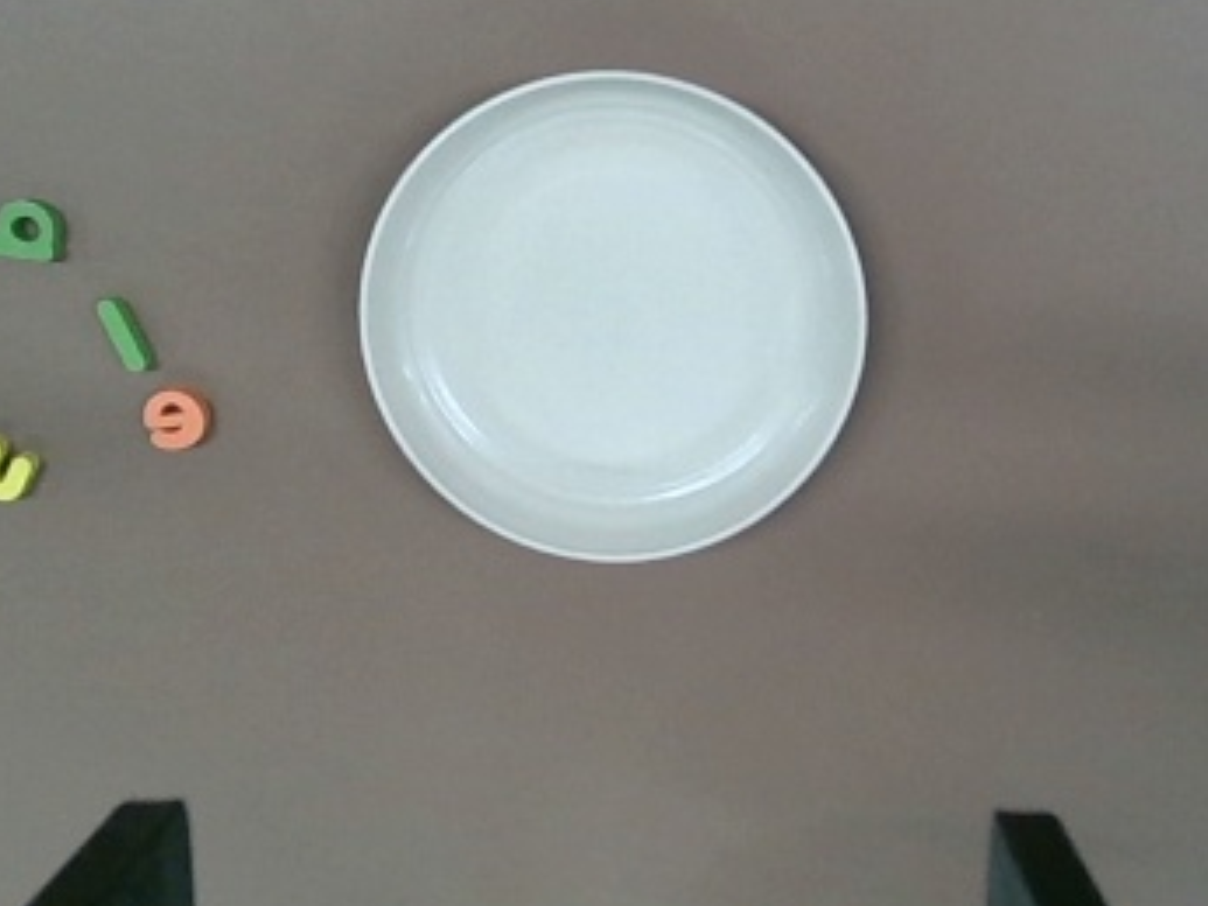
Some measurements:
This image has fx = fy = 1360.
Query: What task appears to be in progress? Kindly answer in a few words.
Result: Possibly placing small pieces on a plate.
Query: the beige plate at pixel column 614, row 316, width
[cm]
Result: 20.4
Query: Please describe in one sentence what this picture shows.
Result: A pale round plate rests on a plain brownish-grey surface, with several small colourful character-shaped pieces to its left and two dark gripper fingers visible at the bottom edge.
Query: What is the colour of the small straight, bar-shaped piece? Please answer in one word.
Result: Green
